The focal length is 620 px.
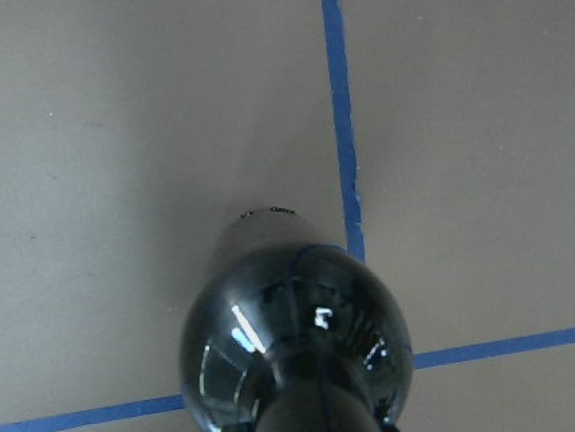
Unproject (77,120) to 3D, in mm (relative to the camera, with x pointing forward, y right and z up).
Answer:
(321, -109, 50)

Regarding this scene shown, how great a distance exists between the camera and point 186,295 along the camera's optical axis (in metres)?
0.349

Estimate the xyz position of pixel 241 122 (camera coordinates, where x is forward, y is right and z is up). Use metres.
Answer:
(0.330, -0.024, 0.049)

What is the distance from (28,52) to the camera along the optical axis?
1.019 ft

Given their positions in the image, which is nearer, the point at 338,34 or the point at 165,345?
the point at 338,34

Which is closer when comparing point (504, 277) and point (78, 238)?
point (78, 238)

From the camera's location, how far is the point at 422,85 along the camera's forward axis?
33.6cm

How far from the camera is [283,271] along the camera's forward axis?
20.0 cm

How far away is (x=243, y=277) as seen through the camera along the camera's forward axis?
0.203 meters

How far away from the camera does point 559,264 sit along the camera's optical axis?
36.9 centimetres

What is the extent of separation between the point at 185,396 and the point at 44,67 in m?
0.198

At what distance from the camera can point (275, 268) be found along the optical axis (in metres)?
0.201

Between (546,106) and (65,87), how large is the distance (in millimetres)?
257

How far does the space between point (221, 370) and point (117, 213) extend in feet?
0.563

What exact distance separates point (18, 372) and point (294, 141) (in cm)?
20.5

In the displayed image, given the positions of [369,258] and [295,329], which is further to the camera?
[369,258]

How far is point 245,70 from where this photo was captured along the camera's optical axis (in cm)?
32.4

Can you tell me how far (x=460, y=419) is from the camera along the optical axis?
0.387 m

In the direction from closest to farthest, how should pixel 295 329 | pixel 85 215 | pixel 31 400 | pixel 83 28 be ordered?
pixel 295 329, pixel 83 28, pixel 85 215, pixel 31 400

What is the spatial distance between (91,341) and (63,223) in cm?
7.1

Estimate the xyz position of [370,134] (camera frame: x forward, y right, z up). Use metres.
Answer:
(0.339, 0.045, 0.044)

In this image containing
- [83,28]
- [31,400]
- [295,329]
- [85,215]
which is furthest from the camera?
[31,400]

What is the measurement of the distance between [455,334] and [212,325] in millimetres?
219
